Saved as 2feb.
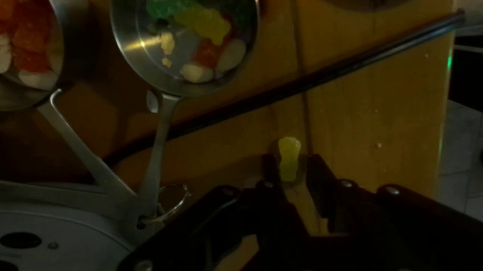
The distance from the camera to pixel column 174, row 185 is 6.2 inches.
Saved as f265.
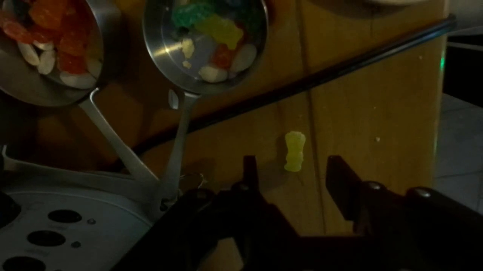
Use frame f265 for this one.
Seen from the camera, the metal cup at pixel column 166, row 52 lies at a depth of 5.9 inches.
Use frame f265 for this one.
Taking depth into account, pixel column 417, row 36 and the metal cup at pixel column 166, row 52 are 5.1 inches apart.
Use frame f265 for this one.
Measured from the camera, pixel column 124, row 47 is 6.2 inches away.
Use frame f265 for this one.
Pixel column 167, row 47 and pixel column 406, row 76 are 5.6 inches apart.
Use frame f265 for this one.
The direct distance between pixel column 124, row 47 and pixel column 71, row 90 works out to 1.8 inches.
